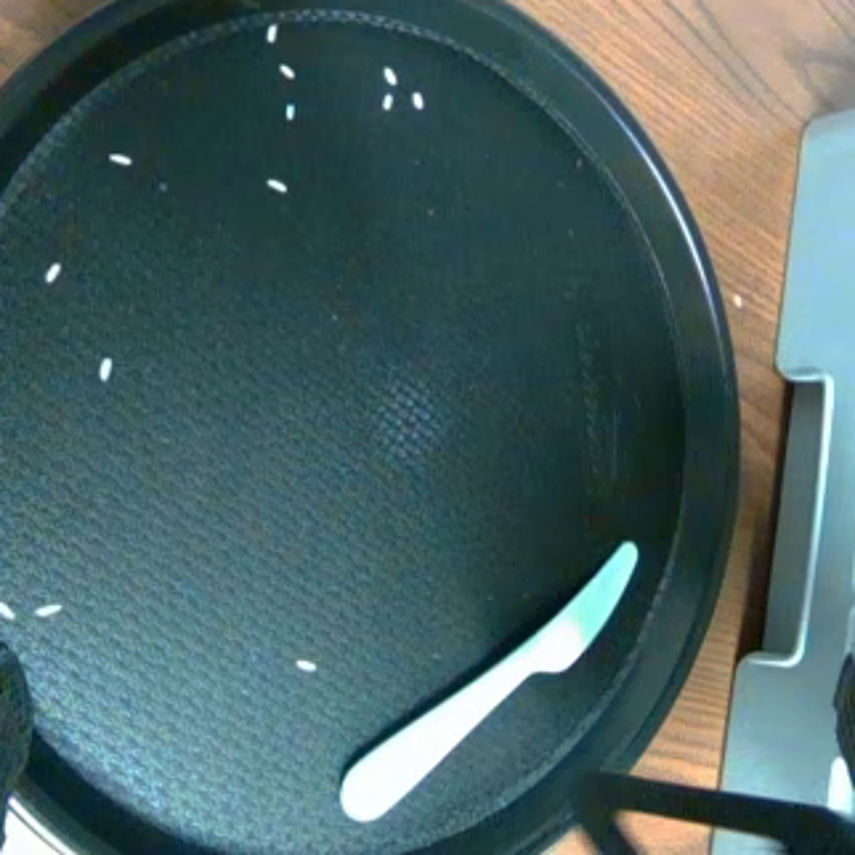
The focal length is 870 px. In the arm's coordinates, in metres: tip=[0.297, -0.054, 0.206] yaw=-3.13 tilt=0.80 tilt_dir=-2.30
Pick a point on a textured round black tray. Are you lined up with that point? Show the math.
Textured round black tray: at (290, 439)
Spot straight below the gripper: (48, 542)
Gap right in the picture ≈ 0.080 m
Gap up in the picture ≈ 0.034 m
Picture right, in the arm's axes = (cos(yaw), sin(yaw)) = (cos(-3.13), sin(-3.13)) = (-1.000, -0.012)
Picture up, in the arm's axes = (-sin(yaw), cos(yaw)) = (0.012, -1.000)
Move = gap right × picture right + gap up × picture up = 0.080 × (-1.000, -0.012) + 0.034 × (0.012, -1.000) = (-0.080, -0.035) m
Goal = tip + move = (0.297, -0.054) + (-0.080, -0.035) = (0.217, -0.089) m
Length of the move = √((-0.080)² + (-0.035)²) = 0.087 m
Lined up (within 0.02 m)? 0.087 ≥ 0.02, so no
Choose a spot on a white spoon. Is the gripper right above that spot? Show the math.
White spoon: at (410, 752)
Spot straight below the gripper: (48, 542)
Gap right in the picture ≈ 0.131 m
Gap up in the picture ≈ -0.085 m
Picture right, in the arm's axes = (cos(yaw), sin(yaw)) = (cos(-3.13), sin(-3.13)) = (-1.000, -0.012)
Picture up, in the arm's axes = (-sin(yaw), cos(yaw)) = (0.012, -1.000)
Move = gap right × picture right + gap up × picture up = 0.131 × (-1.000, -0.012) + (-0.085) × (0.012, -1.000) = (-0.132, 0.083) m
Goal = tip + move = (0.297, -0.054) + (-0.132, 0.083) = (0.165, 0.029) m
Length of the move = √((-0.132)² + 0.083²) = 0.156 m
Lined up (within 0.02 m)? 0.156 ≥ 0.02, so no
